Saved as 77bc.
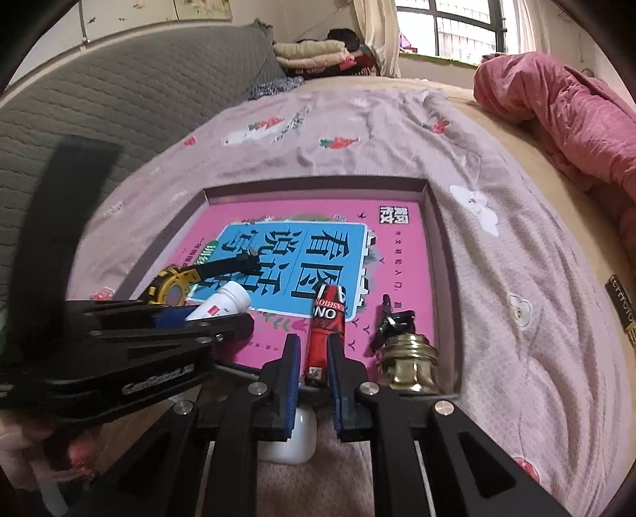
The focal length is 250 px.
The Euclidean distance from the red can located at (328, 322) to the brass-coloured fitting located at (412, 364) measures 66 millimetres.
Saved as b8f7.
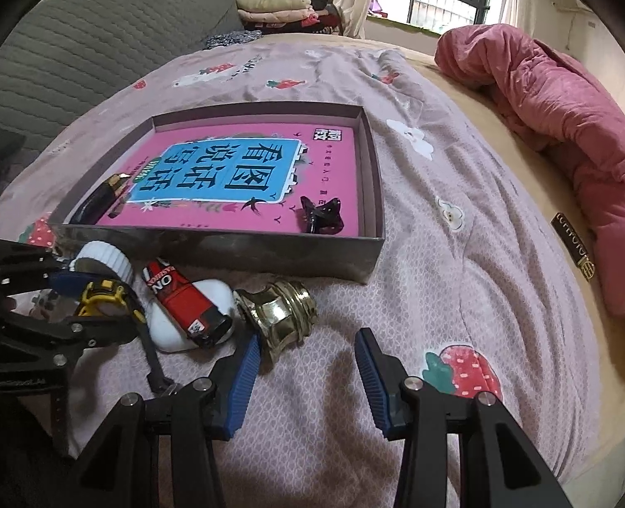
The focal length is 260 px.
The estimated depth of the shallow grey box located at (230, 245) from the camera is 140 millimetres.
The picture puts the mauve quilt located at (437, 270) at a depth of 162 millimetres.
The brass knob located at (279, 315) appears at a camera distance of 119 millimetres.
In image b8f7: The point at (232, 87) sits 398 millimetres from the camera.
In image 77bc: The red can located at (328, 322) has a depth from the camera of 162 millimetres.
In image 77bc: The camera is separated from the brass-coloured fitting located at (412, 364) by 111 millimetres.
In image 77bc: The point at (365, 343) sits 158 millimetres from the camera.
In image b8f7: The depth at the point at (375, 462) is 93 millimetres.
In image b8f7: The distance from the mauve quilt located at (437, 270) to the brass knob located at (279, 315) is 113 millimetres.
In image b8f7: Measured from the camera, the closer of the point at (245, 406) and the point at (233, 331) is the point at (245, 406).
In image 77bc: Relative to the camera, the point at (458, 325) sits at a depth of 127 millimetres.
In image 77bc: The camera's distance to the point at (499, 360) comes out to 130 millimetres.
